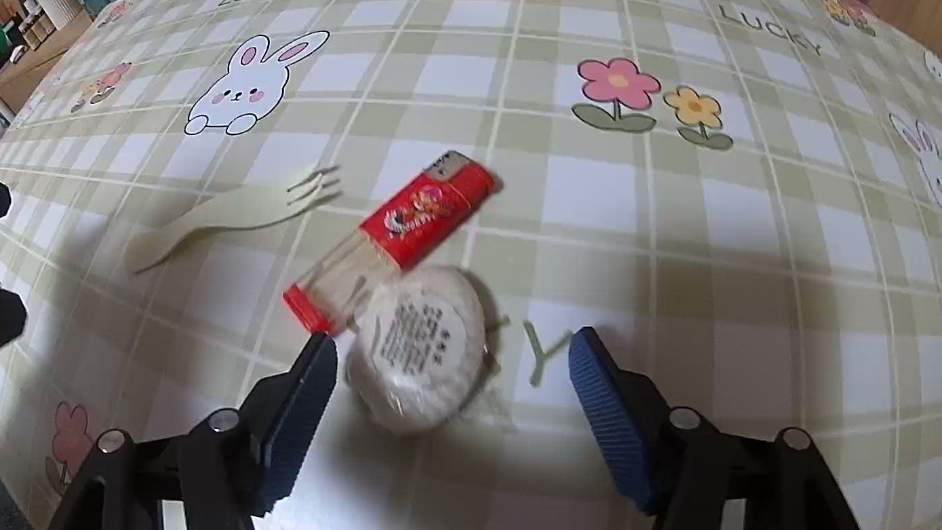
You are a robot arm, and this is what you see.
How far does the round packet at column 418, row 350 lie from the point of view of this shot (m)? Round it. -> 0.11 metres
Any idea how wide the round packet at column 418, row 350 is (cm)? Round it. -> 4 centimetres
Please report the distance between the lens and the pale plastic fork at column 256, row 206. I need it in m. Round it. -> 0.17 metres
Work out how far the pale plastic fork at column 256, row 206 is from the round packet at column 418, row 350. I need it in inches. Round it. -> 4 inches
